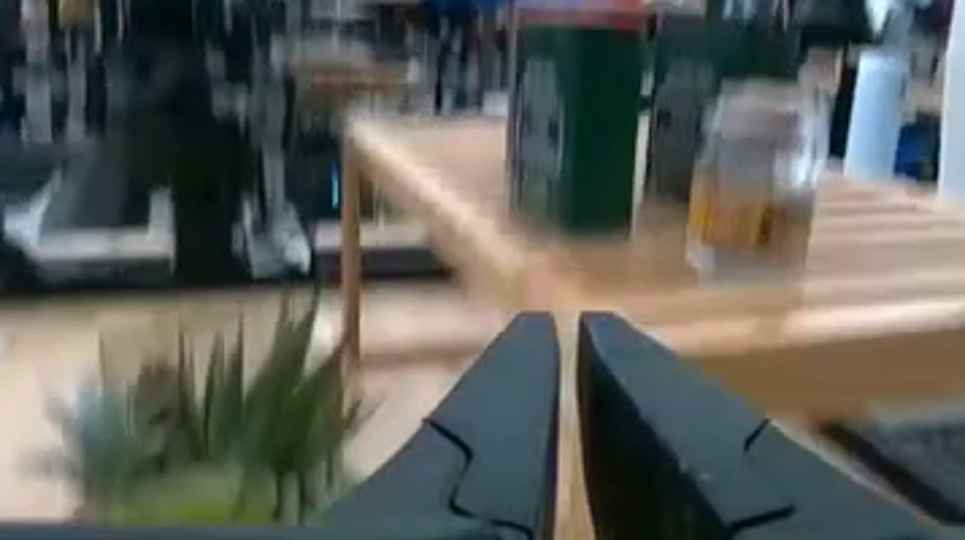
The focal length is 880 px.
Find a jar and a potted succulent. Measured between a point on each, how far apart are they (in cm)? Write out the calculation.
Jar: at (763, 149), depth ≈ 29.5 cm
Potted succulent: at (198, 441), depth ≈ 33.7 cm
Offset across the image ≈ 23.2 cm
Depth offset = 33.7 - 29.5 = 4.2 cm
Total distance = √(offset across the image² + depth offset²) = √(23.2² + 4.2²) = 23.6 cm
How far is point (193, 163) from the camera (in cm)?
70.5
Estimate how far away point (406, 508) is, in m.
0.06
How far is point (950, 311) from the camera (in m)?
0.27
